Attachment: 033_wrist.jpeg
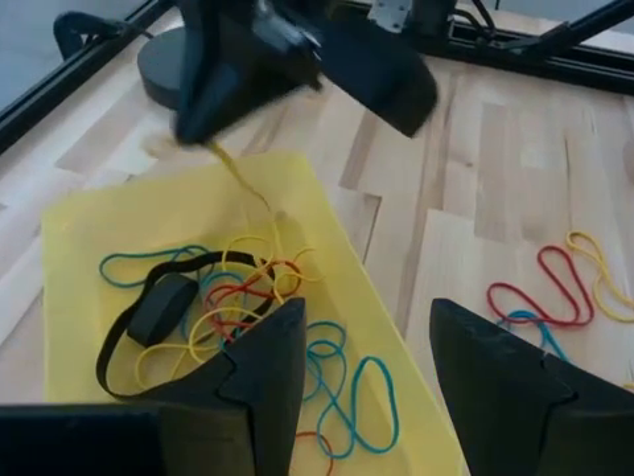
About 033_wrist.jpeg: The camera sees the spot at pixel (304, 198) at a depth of 13.8 inches.
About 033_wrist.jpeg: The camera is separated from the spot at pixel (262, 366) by 2.7 inches.
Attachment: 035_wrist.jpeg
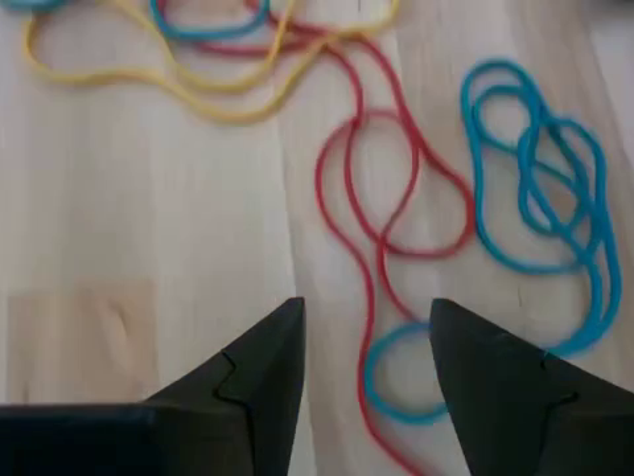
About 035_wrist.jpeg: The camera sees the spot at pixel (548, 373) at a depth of 2.6 inches.
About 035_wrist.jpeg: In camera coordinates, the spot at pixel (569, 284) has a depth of 5.5 inches.
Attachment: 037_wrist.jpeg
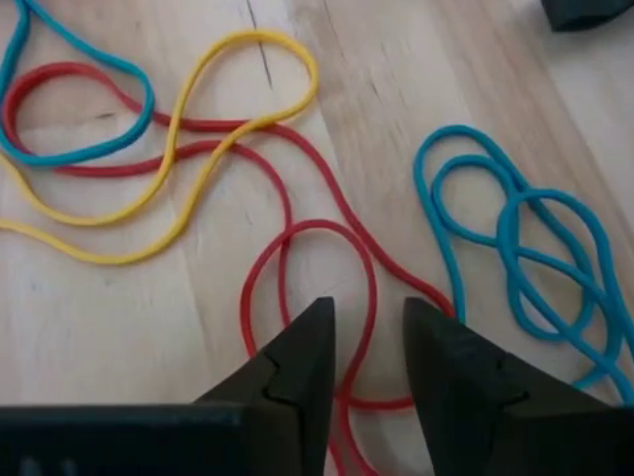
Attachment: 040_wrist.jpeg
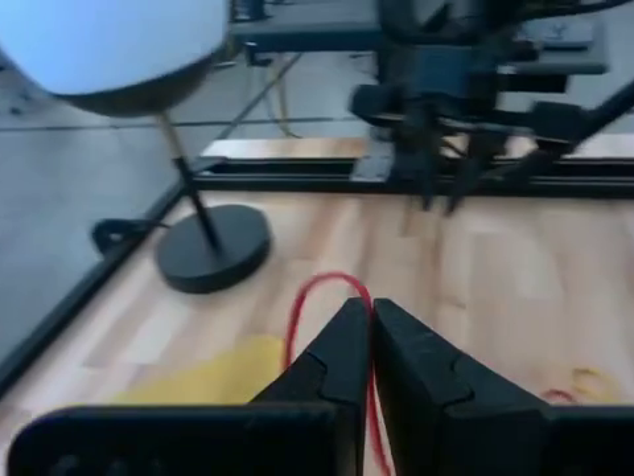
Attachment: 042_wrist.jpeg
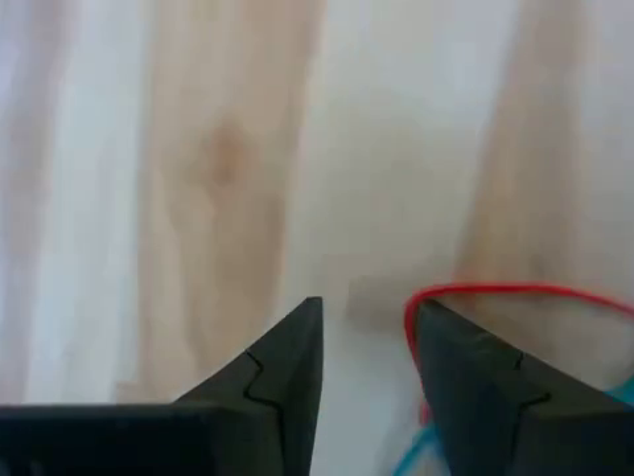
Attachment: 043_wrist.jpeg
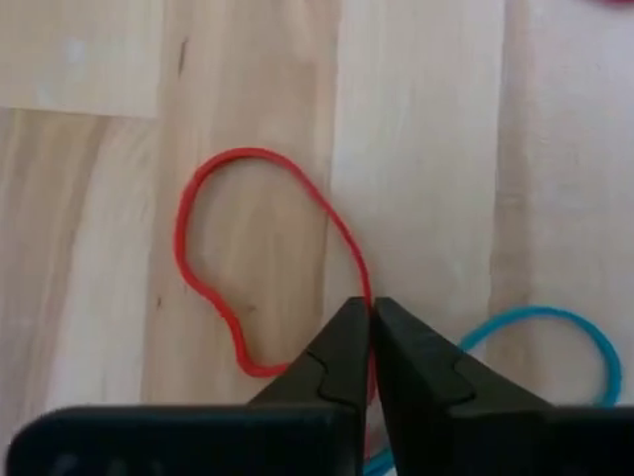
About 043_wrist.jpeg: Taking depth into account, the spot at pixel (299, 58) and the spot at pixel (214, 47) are 0.7 inches apart.
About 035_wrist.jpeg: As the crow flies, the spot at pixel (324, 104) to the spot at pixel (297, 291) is 2.5 inches.
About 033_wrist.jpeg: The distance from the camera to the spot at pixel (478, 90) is 20.5 inches.
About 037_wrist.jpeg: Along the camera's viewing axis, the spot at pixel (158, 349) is 4.1 inches out.
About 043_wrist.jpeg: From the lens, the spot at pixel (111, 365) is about 3.7 inches away.
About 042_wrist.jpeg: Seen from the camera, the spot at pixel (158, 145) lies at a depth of 4.2 inches.
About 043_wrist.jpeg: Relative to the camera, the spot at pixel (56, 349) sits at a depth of 3.7 inches.
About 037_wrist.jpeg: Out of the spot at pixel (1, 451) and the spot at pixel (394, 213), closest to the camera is the spot at pixel (1, 451).
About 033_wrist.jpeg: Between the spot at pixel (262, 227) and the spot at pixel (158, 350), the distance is 5.1 inches.
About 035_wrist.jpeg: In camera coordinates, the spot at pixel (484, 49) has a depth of 6.1 inches.
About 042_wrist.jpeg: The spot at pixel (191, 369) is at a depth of 4.5 inches.
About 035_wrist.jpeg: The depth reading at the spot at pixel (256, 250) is 5.4 inches.
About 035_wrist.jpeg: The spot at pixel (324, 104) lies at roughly 5.8 inches from the camera.
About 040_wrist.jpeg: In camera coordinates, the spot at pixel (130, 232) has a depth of 24.1 inches.
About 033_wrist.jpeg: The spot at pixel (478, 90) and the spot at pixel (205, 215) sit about 14.7 inches from each other.
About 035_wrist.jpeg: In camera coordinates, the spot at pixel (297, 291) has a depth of 5.3 inches.
